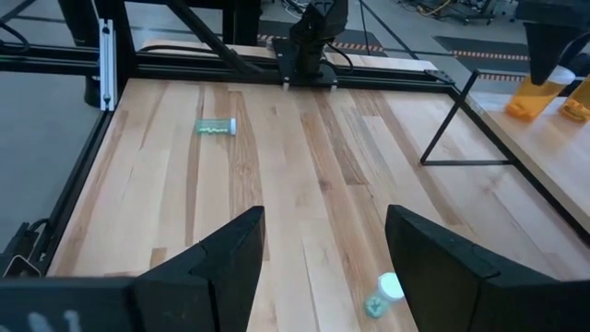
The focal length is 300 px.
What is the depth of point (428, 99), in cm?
70.7
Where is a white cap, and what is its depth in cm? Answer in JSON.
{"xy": [388, 284], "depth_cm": 29.2}
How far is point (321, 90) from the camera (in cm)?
65.3
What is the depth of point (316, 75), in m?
0.650
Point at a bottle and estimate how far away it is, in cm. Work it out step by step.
Position in the image: (533, 96)
Edge pixels: (526, 78), (549, 103)
Size in pixels = sqrt((549 - 526)**2 + (103 - 78)**2) = 34 px
Actual size ~ 4.3 cm
Depth = focal length * actual size / size in pixels = 300 * 4.3 / 34 = 37.9 cm
